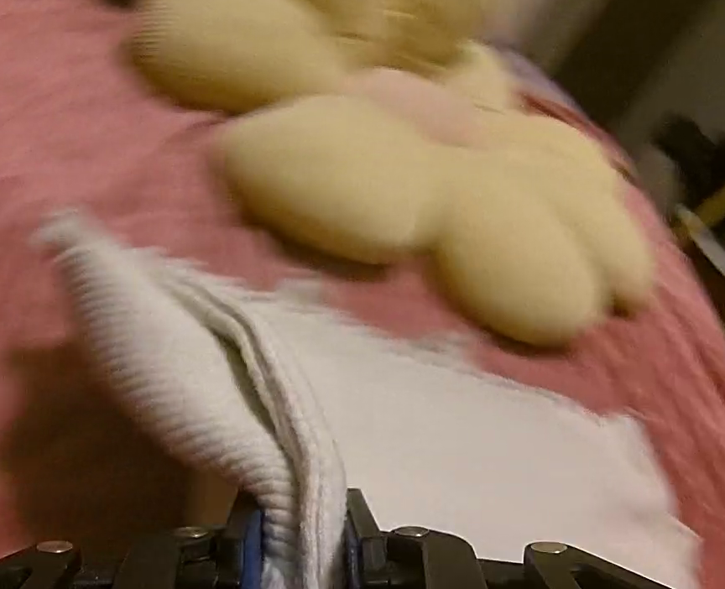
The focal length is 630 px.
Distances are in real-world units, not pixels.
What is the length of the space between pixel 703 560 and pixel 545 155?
39.6 cm

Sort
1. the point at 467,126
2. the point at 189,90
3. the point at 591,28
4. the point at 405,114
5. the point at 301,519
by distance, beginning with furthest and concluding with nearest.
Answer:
the point at 591,28 > the point at 467,126 > the point at 405,114 > the point at 189,90 > the point at 301,519

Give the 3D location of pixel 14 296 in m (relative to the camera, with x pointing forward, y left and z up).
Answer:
(0.271, 0.167, 0.002)

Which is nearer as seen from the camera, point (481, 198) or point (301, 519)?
point (301, 519)

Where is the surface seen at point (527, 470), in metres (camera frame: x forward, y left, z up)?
(0.320, -0.090, -0.092)

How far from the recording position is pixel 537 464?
33.1cm

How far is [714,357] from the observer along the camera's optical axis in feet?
2.03

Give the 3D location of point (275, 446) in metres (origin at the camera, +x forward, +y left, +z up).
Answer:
(0.139, 0.020, -0.035)

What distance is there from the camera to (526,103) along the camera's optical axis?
883 millimetres

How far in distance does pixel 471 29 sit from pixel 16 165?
48.7cm

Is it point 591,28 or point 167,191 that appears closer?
point 167,191

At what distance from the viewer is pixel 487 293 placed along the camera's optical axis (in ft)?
1.40

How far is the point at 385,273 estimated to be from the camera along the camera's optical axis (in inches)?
16.51

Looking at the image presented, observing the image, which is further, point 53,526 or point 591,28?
point 591,28

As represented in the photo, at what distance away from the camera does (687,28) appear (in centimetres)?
265.7

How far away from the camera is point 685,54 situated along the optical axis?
8.637ft

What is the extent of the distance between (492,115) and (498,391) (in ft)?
1.27

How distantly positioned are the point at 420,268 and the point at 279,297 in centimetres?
13.8

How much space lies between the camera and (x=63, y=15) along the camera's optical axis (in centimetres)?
47.3

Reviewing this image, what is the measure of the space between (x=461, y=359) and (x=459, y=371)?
2.0cm

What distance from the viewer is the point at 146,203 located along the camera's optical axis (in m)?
0.36

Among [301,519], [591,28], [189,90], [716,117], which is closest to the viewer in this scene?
[301,519]

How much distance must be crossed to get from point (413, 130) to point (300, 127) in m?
0.13
